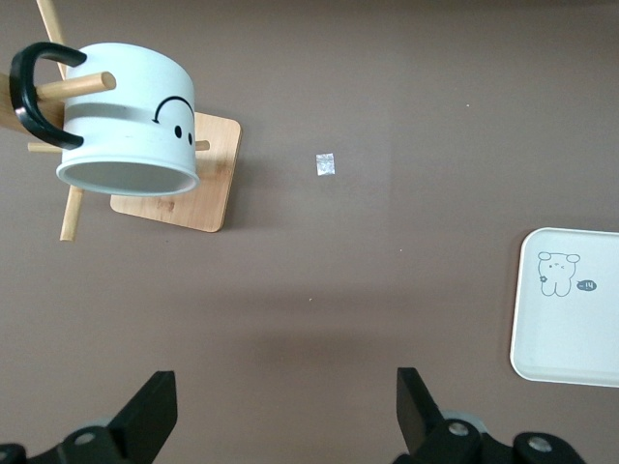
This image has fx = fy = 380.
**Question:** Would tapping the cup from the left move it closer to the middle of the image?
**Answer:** yes

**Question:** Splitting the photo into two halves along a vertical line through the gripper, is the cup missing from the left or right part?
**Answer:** right

